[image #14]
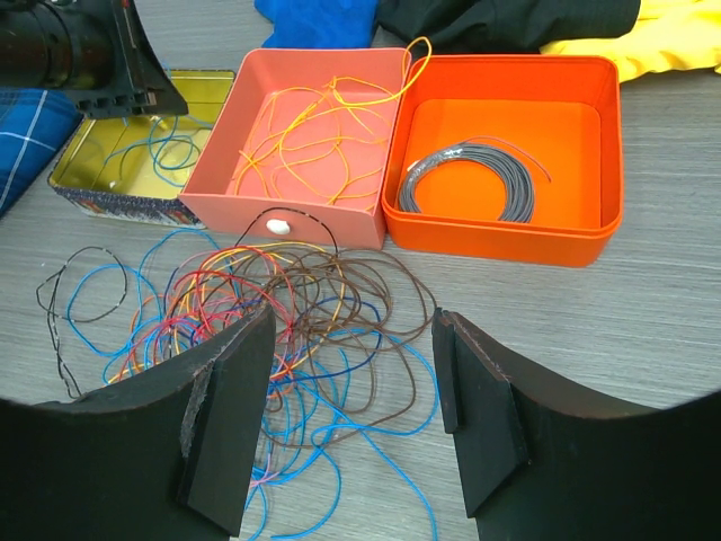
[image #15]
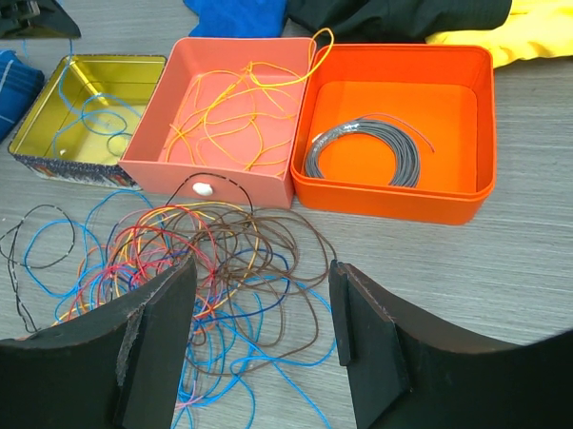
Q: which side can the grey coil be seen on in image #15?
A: Right
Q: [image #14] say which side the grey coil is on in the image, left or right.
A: Right
